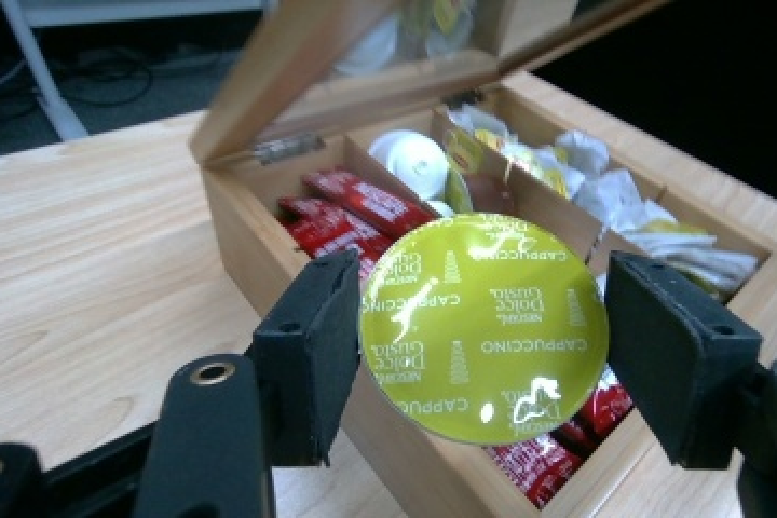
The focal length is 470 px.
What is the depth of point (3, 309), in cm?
24.3
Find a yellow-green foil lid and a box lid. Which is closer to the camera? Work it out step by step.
Yellow-green foil lid: pixel (484, 318), depth: about 8.8 cm
Box lid: pixel (322, 59), depth: about 16.1 cm
Comparison: 8.8 < 16.1
Closer: yellow-green foil lid
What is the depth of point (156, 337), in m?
0.245
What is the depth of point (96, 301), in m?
0.255
